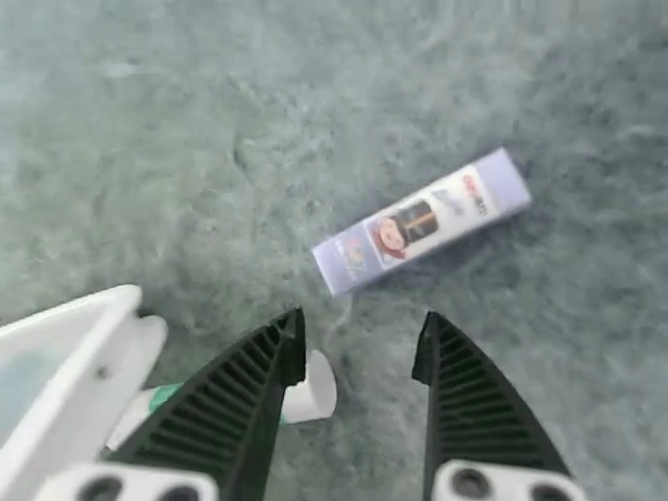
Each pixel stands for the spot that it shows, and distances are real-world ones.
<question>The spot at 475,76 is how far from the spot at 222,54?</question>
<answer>10.4 centimeters</answer>
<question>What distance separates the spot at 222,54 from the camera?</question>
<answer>19.1 centimeters</answer>
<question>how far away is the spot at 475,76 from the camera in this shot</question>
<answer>14.6 centimeters</answer>
